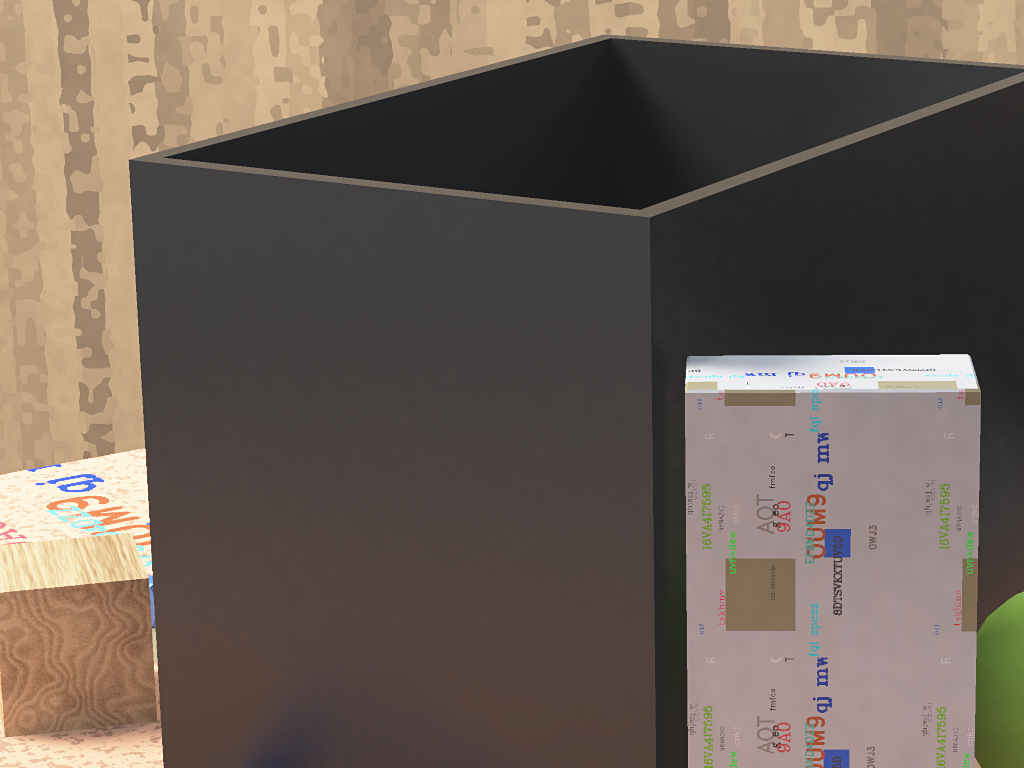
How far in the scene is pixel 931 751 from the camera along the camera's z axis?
0.896m

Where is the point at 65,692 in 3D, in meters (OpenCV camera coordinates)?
(-0.162, 0.112, 1.098)

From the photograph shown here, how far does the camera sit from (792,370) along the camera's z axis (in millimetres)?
890

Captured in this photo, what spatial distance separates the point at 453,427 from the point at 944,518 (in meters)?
0.163

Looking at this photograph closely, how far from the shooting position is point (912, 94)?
1.159m

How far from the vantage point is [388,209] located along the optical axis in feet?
3.094

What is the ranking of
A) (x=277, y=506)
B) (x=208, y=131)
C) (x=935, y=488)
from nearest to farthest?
(x=935, y=488), (x=277, y=506), (x=208, y=131)

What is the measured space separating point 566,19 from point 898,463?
268.8 cm

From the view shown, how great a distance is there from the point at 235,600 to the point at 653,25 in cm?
254.9

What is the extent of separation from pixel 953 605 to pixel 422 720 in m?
0.193

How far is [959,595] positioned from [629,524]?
0.104 meters

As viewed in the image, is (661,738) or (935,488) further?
(661,738)

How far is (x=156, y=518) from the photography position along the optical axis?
102.8 centimetres

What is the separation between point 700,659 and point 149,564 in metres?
0.444

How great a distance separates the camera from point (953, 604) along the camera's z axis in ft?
2.897

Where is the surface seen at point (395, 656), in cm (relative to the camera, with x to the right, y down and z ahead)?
(-3.8, 8.9, 98.4)

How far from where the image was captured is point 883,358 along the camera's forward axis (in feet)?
2.957

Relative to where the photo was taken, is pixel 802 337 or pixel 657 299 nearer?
pixel 657 299

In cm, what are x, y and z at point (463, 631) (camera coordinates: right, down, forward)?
(-1.5, 7.9, 96.6)

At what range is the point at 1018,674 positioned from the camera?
3.203 feet

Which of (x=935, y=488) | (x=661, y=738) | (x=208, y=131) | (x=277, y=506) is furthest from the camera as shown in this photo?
(x=208, y=131)

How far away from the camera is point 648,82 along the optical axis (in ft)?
4.012

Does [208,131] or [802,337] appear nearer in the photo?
[802,337]
